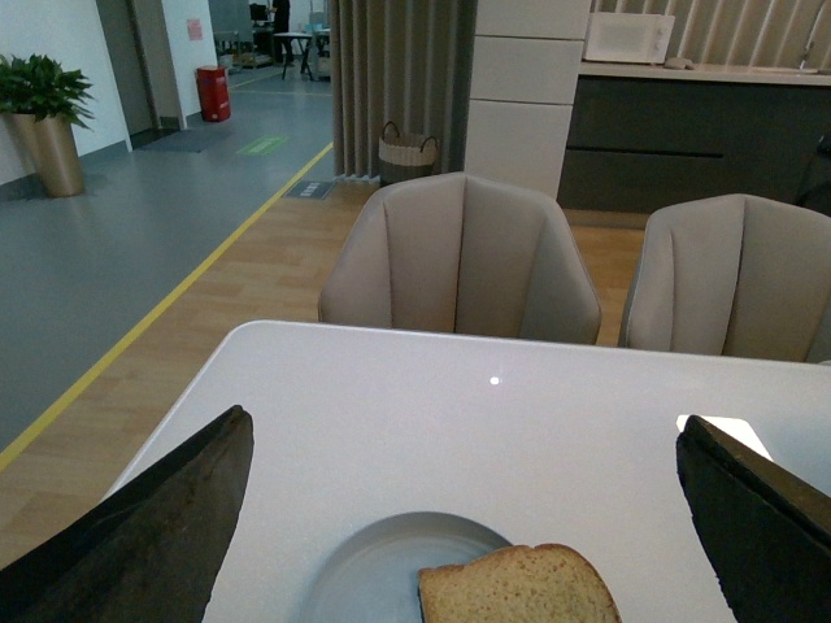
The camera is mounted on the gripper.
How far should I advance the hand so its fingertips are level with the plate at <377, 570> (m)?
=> 0.201m
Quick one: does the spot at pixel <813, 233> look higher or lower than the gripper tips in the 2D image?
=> higher
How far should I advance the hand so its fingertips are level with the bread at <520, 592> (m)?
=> 0.160m
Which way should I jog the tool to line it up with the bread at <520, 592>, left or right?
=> right
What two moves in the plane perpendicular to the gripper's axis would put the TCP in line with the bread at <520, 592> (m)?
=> 0.073m to the right, then 0.312m down
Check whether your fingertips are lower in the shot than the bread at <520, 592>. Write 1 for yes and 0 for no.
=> 0
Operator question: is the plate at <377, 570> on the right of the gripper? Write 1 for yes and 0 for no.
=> 0
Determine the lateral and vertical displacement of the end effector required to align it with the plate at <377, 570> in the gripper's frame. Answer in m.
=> 0.041m to the left, then 0.344m down
